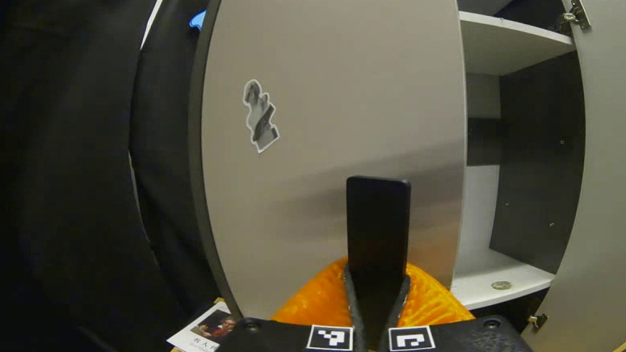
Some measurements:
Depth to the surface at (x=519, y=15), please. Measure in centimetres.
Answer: 26.2 cm
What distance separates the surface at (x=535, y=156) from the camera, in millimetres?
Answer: 314 mm
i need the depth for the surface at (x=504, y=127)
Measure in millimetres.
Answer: 413 mm
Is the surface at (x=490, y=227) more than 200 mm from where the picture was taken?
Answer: yes
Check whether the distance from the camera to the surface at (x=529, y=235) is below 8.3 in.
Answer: no
